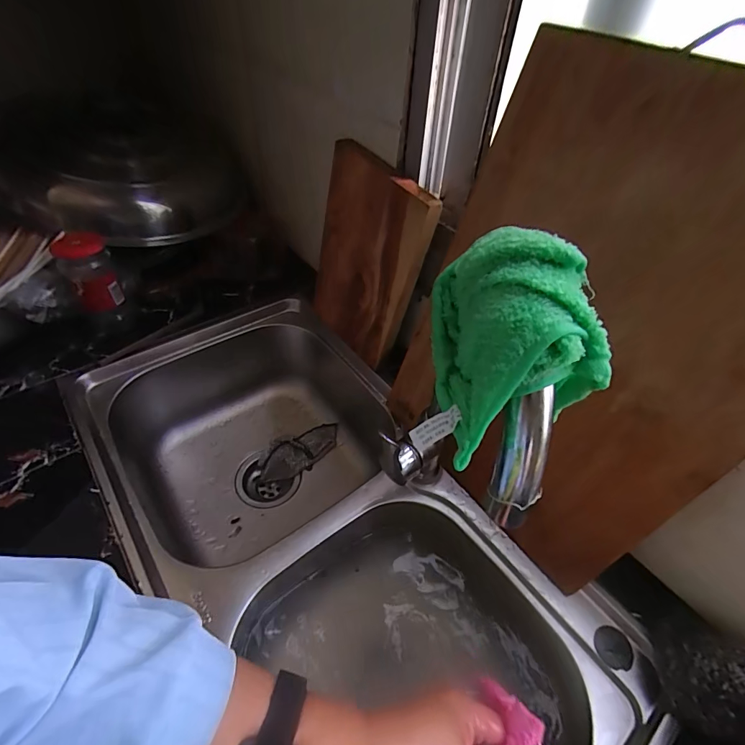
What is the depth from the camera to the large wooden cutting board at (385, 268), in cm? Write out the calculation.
Edge pixels: (342, 139), (375, 368)
True size parallel to the image plane ~ 33.7 cm
Size in the image = sqrt((375 - 342)**2 + (368 - 139)**2) = 231 px
Focal length ~ 410 px
Depth = focal length * true size / size in the image = 410 * 33.7 / 231 = 59.8 cm
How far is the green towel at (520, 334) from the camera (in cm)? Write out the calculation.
Edge pixels: (470, 246), (468, 465)
True size parallel to the image plane ~ 11.6 cm
Size in the image = sqrt((470 - 468)**2 + (465 - 246)**2) = 219 px
Depth = focal length * true size / size in the image = 410 * 11.6 / 219 = 21.7 cm
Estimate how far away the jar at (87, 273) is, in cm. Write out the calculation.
Edge pixels: (69, 232), (108, 313)
True size parallel to the image plane ~ 12.8 cm
Size in the image = sqrt((108 - 69)**2 + (313 - 232)**2) = 90 px
Depth = focal length * true size / size in the image = 410 * 12.8 / 90 = 58.3 cm
